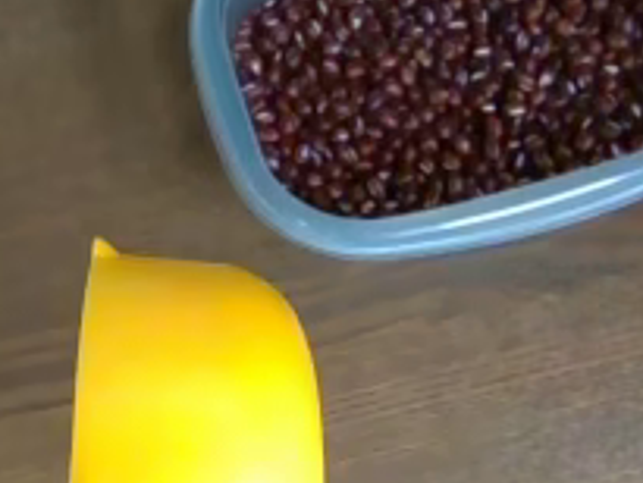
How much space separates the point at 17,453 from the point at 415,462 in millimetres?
137

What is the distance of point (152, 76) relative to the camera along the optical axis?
384 millimetres

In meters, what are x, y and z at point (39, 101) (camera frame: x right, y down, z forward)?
(-0.108, -0.054, 0.378)

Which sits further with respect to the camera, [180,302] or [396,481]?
[396,481]

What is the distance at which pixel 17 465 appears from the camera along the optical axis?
0.347m

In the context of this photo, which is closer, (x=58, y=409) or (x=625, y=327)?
(x=58, y=409)

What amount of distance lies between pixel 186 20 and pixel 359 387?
0.152 metres

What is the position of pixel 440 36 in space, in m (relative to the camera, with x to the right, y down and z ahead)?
(0.037, -0.068, 0.350)

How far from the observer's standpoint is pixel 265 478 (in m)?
0.108

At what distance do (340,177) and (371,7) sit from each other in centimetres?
6.0

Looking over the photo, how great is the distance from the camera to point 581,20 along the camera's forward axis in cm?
35.6

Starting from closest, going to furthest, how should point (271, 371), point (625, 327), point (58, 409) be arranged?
1. point (271, 371)
2. point (58, 409)
3. point (625, 327)

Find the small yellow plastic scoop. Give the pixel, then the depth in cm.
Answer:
(199,456), 10.6 cm

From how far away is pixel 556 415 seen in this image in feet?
1.211

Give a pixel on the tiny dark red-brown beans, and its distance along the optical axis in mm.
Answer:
(475, 48), 351 mm

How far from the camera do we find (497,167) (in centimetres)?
34.4

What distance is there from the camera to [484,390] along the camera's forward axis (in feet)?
1.210

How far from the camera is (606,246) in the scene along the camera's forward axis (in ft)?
1.259
